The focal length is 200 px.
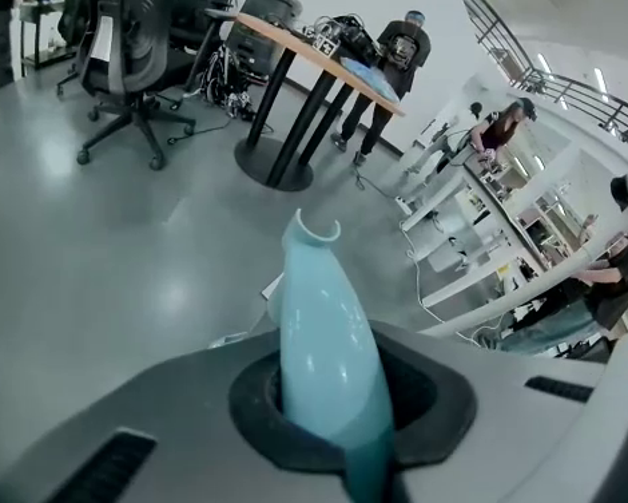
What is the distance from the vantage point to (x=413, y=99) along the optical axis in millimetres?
2314

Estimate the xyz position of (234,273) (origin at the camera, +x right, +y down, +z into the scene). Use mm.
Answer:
(-332, 95, 839)

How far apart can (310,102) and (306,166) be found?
27.32 inches

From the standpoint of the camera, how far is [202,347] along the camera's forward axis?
0.648 m

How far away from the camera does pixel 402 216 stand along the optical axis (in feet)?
6.037

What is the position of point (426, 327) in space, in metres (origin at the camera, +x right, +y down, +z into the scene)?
(0.726, 0.523, 1.184)

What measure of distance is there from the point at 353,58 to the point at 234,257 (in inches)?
42.52

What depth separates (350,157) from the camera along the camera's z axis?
201.3 cm

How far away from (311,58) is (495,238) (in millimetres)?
2446

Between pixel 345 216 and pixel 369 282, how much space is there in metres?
0.512

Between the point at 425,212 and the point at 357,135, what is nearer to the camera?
the point at 425,212

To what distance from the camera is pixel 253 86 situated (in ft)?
6.246

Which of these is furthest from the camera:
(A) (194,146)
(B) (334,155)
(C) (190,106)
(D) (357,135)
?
(D) (357,135)

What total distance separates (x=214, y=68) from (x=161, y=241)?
1.453m

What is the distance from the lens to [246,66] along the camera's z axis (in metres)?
1.758

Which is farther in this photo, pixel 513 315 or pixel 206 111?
pixel 513 315

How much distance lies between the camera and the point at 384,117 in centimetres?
167.4

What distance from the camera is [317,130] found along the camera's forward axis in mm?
1261

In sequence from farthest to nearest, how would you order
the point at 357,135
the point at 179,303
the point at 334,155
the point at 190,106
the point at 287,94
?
the point at 357,135, the point at 287,94, the point at 334,155, the point at 190,106, the point at 179,303

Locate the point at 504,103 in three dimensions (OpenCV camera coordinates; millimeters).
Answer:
(4633, -3588, 2814)

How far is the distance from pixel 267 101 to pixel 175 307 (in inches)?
47.72

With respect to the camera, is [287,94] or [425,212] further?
[287,94]

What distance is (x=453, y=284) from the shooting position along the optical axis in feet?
3.510
